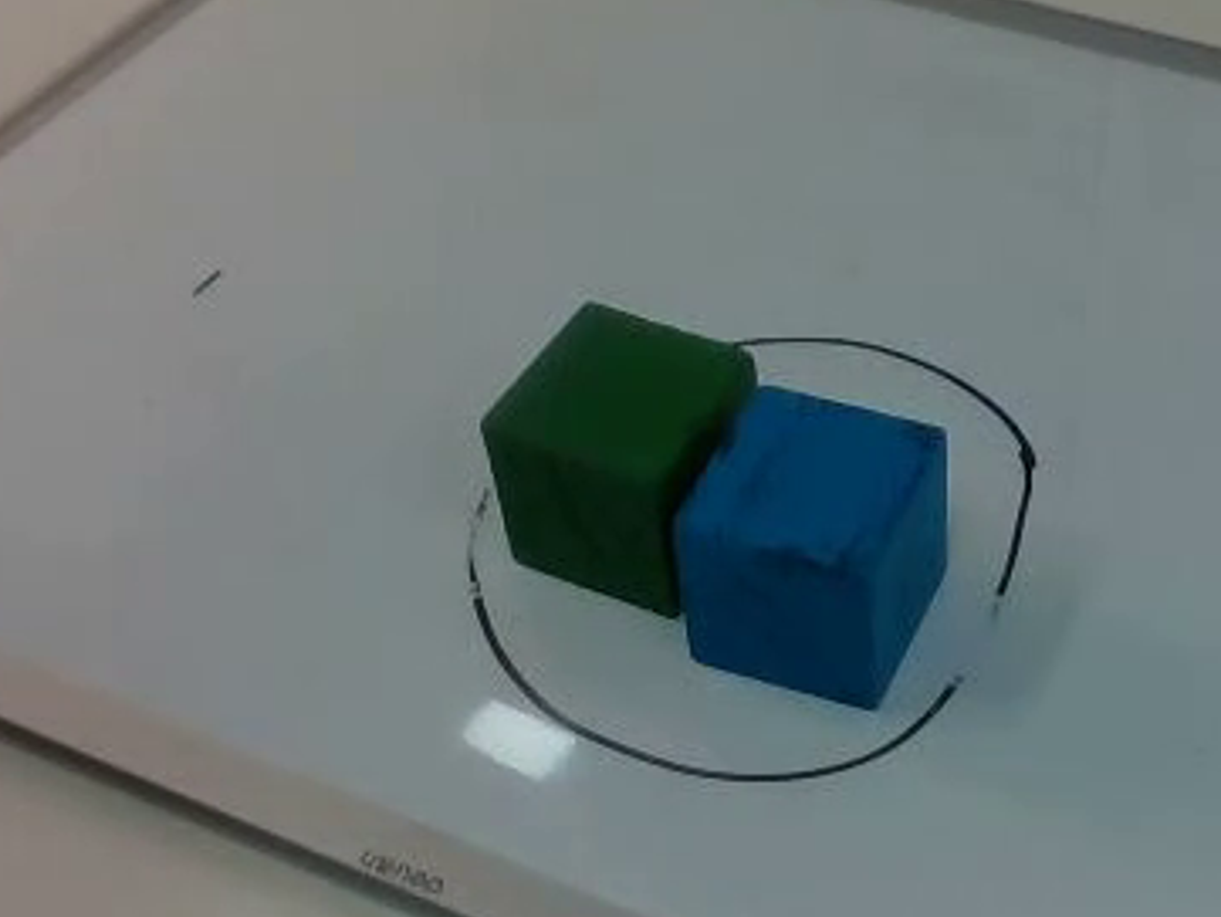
Suppose a half-photo thumbnail must include the blue cube at (813, 543). Which half, right or left, should it show? right
Which side edge of the image is the blue cube at (813, 543) close to, left or right? right
